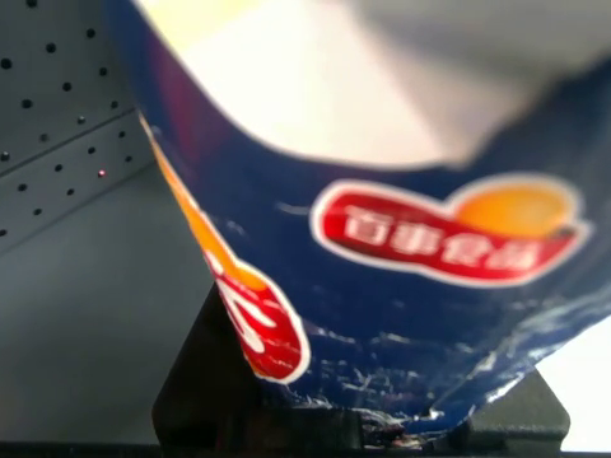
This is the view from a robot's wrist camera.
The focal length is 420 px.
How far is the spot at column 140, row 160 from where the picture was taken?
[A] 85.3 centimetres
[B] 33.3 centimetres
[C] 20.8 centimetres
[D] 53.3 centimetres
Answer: B
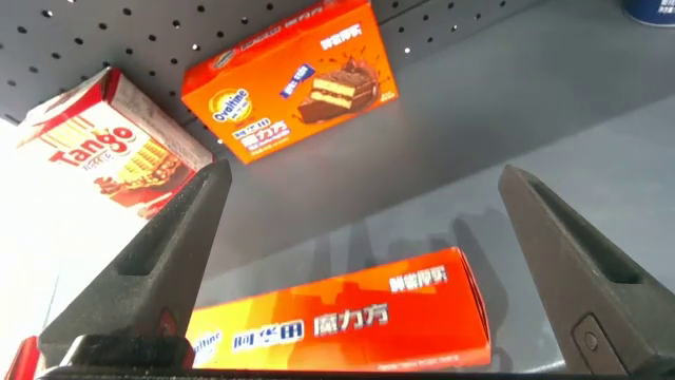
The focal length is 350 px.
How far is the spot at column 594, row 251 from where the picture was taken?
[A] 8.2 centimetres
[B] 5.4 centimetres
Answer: A
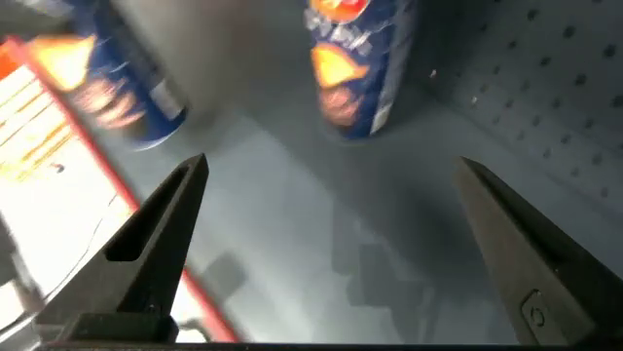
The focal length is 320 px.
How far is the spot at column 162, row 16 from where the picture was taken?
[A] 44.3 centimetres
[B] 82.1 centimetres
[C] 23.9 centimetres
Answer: A
